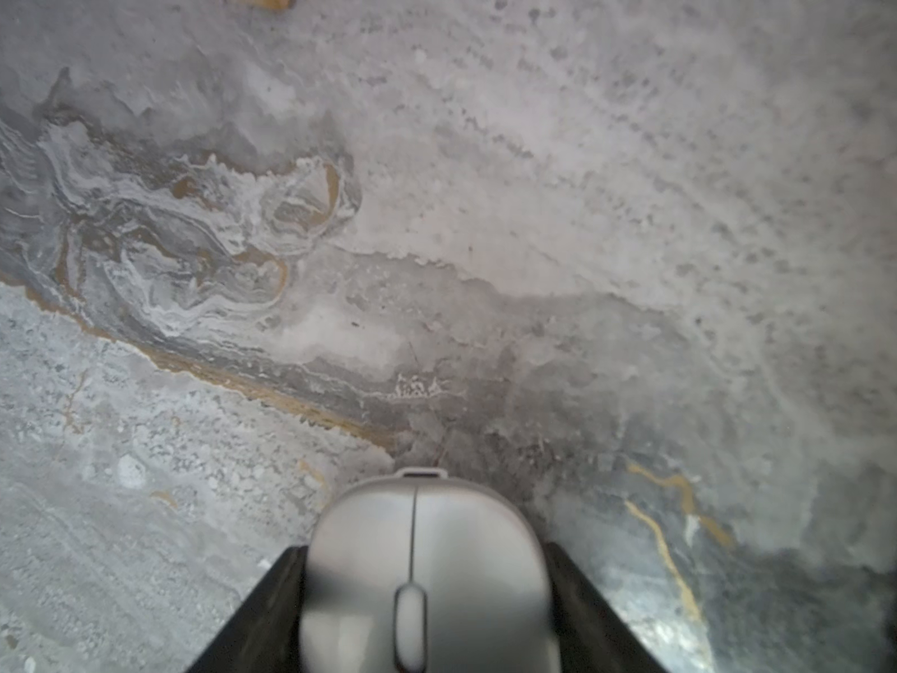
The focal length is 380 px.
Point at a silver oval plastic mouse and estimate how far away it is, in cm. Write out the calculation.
Position in the image: (426, 568)
Opposite edges: (305, 570), (546, 570)
Size in pixels = 546 - 305 = 241 px
Actual size ≈ 5.0 cm
Depth = focal length * actual size / size in pixels = 380 * 5.0 / 241 = 7.9 cm
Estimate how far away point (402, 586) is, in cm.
7.5
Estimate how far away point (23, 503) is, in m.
0.13
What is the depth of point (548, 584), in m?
0.08
